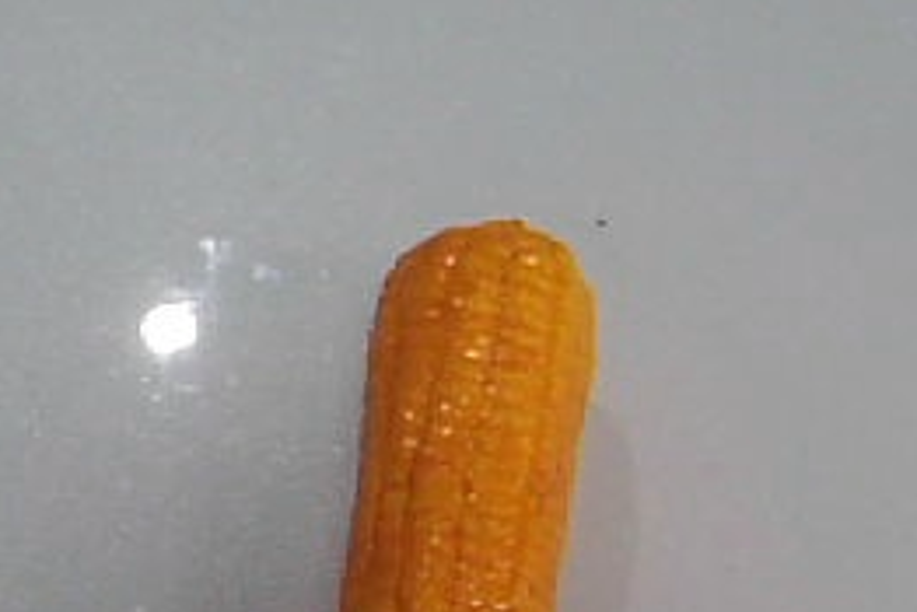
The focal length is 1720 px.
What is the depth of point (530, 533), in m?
0.311
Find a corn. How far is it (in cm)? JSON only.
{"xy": [484, 333], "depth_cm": 32.2}
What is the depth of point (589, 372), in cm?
33.8
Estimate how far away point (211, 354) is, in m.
0.372
